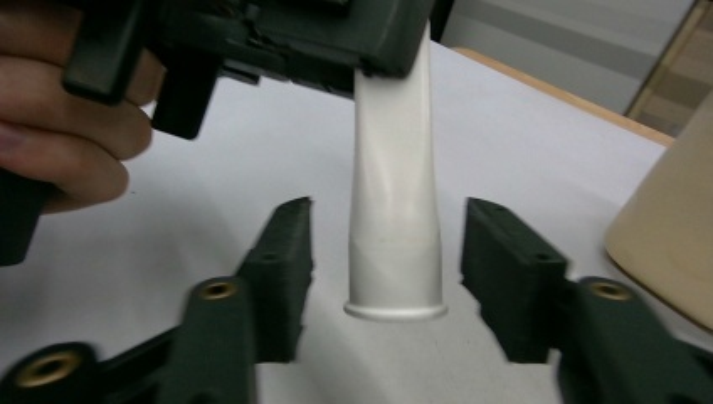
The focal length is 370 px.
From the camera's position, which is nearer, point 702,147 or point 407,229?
point 407,229

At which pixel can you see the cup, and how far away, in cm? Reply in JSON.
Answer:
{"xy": [673, 228], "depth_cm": 17.8}

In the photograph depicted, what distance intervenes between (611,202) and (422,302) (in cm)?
24.2

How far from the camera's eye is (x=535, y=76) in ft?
4.638

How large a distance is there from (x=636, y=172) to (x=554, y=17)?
1265 mm

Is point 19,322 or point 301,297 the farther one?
point 19,322

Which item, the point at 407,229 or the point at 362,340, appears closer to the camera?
the point at 407,229

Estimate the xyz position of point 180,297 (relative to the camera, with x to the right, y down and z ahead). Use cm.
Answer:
(-8.3, 4.5, 17.3)

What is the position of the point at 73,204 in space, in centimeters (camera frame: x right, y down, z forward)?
(-10.8, 0.1, 13.8)

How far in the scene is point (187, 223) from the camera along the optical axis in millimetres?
210

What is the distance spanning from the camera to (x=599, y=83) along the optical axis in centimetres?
124.4

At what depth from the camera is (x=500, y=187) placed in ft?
0.882

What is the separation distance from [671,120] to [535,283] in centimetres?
148.6

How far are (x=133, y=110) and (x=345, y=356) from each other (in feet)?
0.425

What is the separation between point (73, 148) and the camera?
11.9cm

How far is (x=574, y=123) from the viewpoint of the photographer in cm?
36.8

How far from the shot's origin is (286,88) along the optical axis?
1.207 ft

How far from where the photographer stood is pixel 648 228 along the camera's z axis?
189 millimetres
